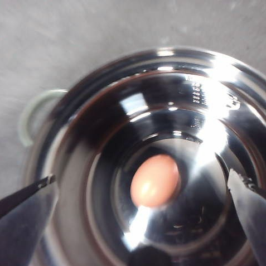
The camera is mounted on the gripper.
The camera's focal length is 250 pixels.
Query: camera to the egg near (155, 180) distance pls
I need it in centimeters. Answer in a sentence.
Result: The egg near (155, 180) sits 24.5 cm from the camera.
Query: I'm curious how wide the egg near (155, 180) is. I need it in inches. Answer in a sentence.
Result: The width of the egg near (155, 180) is 2.0 in.
